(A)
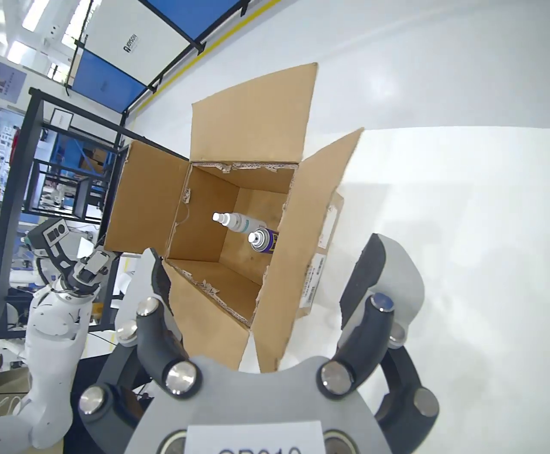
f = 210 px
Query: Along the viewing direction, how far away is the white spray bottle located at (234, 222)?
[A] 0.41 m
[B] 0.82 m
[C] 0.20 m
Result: [A]
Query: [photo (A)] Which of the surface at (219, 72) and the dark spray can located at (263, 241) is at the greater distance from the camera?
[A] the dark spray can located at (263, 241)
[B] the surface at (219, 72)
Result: [B]
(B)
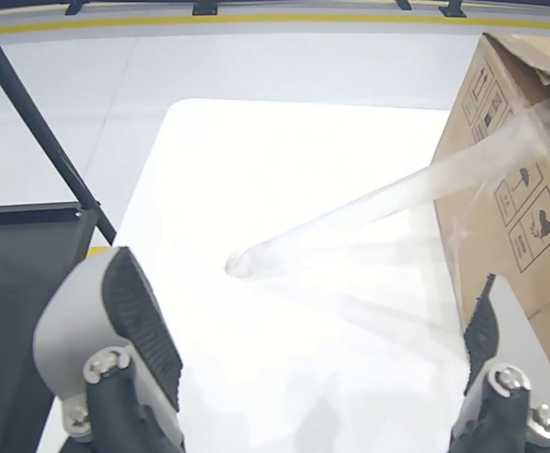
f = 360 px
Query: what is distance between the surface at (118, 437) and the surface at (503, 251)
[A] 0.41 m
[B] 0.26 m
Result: [B]
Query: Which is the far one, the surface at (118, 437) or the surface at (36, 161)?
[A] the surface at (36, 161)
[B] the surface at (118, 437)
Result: [A]
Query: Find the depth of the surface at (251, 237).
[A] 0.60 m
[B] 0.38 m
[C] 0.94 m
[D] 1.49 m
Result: [B]
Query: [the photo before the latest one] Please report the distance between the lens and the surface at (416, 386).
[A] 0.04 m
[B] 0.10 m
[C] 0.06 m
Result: [C]
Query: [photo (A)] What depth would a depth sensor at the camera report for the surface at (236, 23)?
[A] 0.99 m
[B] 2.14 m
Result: [B]
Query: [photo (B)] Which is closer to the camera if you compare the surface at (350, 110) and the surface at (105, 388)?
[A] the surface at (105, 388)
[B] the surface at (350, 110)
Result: [A]
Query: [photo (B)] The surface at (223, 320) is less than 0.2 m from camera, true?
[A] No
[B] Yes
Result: [A]
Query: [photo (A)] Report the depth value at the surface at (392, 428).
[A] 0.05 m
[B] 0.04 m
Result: [A]
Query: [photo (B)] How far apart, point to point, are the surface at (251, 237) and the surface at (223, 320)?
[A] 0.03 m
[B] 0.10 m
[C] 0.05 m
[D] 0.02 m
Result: [B]
